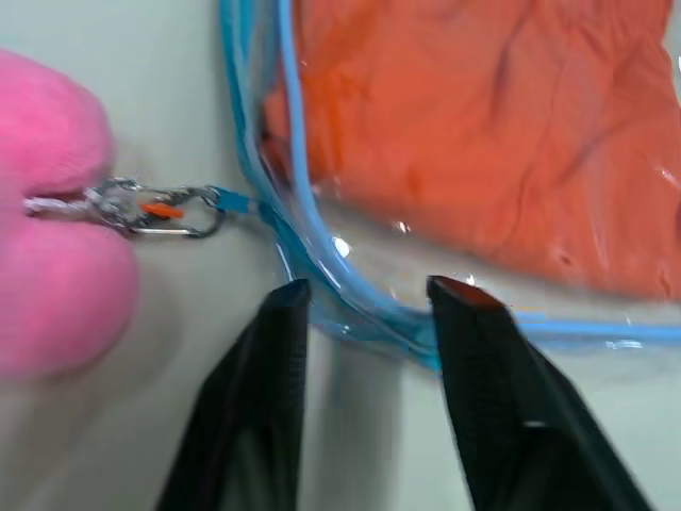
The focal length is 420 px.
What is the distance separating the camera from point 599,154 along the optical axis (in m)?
0.14

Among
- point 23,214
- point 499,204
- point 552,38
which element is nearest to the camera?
point 23,214

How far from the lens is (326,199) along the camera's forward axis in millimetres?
106

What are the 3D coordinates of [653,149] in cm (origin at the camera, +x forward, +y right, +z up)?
(15.3, 11.7, 3.9)

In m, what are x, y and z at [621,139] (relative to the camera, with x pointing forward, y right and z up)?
(0.152, 0.104, 0.042)

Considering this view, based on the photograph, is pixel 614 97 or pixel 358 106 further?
pixel 614 97

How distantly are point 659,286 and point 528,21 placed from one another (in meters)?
0.11

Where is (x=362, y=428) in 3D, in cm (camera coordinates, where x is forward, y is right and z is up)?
(10.4, 0.7, -4.3)

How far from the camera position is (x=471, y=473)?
0.07 metres

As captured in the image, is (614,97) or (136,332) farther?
(614,97)

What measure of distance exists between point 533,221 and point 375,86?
5.9cm

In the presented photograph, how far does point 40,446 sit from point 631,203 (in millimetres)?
179

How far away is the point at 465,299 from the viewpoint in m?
0.08

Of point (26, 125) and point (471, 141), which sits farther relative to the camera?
point (471, 141)

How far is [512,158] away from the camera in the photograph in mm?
126

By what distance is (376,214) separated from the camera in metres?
0.11

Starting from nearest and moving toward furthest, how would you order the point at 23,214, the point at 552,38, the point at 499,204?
the point at 23,214
the point at 499,204
the point at 552,38

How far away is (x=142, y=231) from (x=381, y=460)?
0.08 metres

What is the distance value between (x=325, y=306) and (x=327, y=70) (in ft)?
0.20

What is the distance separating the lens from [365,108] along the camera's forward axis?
4.21 inches

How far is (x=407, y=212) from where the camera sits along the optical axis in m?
0.11

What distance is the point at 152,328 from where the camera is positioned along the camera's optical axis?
0.327 ft
